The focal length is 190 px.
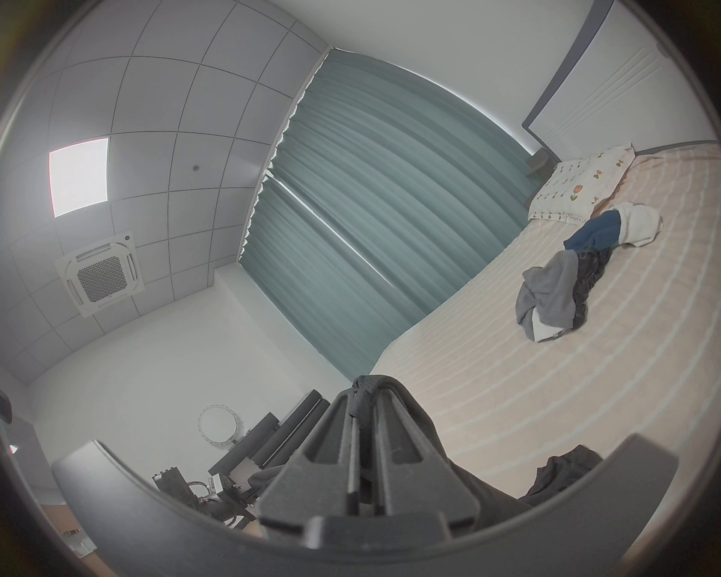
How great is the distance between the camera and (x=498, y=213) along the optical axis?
1298 millimetres

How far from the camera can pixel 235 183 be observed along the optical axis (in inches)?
75.60

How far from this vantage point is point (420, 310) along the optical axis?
1.891 meters

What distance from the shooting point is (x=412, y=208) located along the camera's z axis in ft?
5.215

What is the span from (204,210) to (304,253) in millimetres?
1349

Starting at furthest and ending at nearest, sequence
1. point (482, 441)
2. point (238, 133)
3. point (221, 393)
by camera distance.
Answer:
point (221, 393)
point (238, 133)
point (482, 441)

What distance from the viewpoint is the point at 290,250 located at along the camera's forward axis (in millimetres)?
2392

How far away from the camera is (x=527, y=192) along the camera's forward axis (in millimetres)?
1134

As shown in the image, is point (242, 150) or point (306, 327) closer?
point (242, 150)

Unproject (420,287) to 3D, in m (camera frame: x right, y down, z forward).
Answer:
(0.577, -0.009, 1.814)

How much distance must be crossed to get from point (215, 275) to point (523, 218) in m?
3.961

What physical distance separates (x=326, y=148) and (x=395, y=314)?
186.2 cm

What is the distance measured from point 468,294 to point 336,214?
1465 mm

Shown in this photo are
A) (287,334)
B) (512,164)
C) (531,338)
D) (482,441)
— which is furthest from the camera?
(287,334)

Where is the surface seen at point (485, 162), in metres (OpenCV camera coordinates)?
(0.993, -0.994, 1.198)

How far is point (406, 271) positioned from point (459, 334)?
3.461 ft

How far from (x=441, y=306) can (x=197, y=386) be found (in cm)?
294.1

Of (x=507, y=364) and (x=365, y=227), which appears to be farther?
(x=365, y=227)

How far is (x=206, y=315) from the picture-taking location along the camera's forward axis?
2.495 meters

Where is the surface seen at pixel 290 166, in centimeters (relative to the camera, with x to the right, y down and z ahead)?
(-80.3, -141.6, 195.9)

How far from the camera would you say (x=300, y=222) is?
85.26 inches

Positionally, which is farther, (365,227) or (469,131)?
(365,227)

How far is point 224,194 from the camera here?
191.7cm
